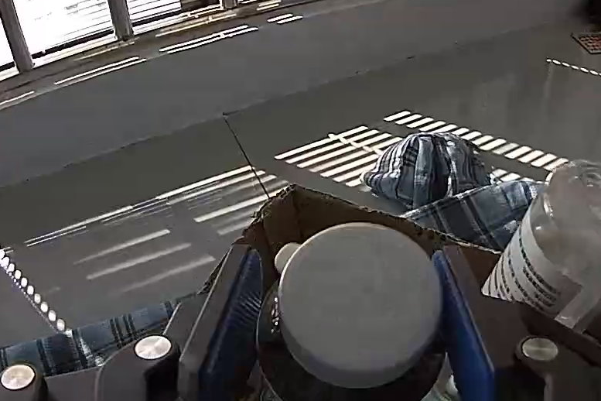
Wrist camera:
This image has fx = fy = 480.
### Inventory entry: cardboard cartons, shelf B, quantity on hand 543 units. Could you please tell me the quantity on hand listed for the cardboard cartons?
The quantity on hand is 543 units.

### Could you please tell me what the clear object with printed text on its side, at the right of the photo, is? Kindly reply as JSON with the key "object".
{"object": "bottle"}

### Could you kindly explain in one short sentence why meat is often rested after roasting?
Resting lets the juices redistribute, so the meat stays moist when it is carved.

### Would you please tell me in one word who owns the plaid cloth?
Unknown

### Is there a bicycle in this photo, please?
No, there isn't.

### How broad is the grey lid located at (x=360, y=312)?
About 3.6 centimetres across.

